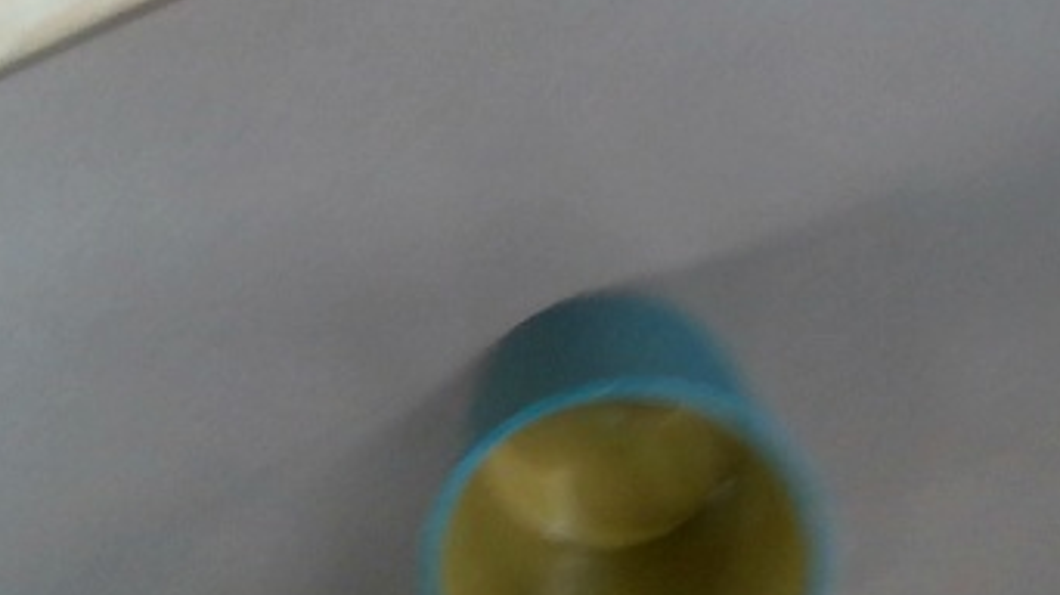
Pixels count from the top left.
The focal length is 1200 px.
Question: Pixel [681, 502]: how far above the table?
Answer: 0.0 centimetres

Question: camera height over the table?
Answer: 31.6 centimetres

